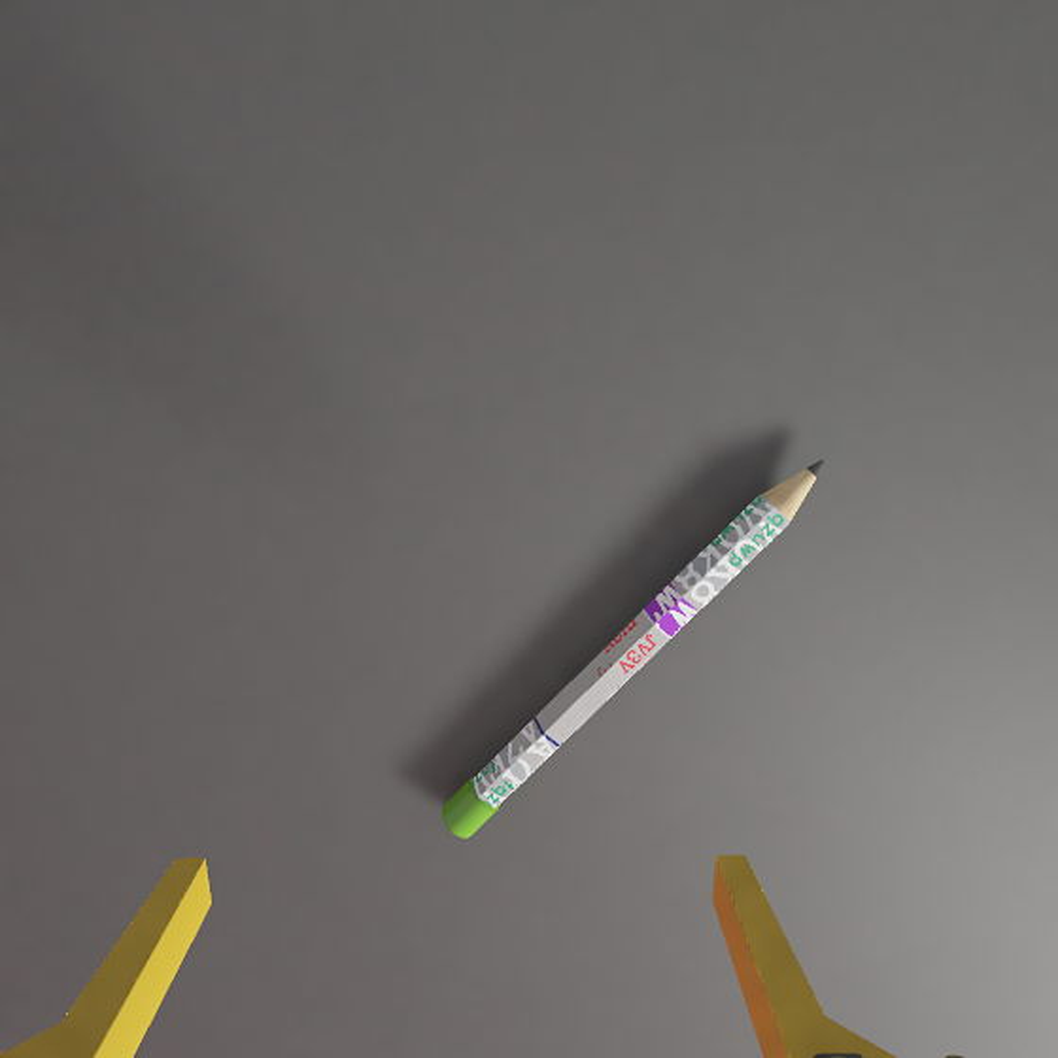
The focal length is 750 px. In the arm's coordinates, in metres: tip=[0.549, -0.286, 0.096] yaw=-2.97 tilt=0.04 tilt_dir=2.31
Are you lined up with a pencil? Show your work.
Pencil: at (628, 652)
Spot straight below the gripper: (474, 695)
Error right in the image ≈ 0.038 m
Error up in the image ≈ 0.017 m
Image right, in the arm's axes = (cos(yaw), sin(yaw)) = (cos(-2.97), sin(-2.97)) = (-0.985, -0.171)
Image up, in the arm's axes = (-sin(yaw), cos(yaw)) = (0.171, -0.985)
Move = error right * image right + error up * image up = 0.038 * (-0.985, -0.171) + 0.017 * (0.171, -0.985) = (-0.035, -0.023) m
Target = tip + move = (0.549, -0.286) + (-0.035, -0.023) = (0.514, -0.309) m
Distance to move = sqrt((-0.035)^2 + (-0.023)^2) = 0.042 m
Lined up (within 0.02 m)? 0.042 >= 0.02, so no
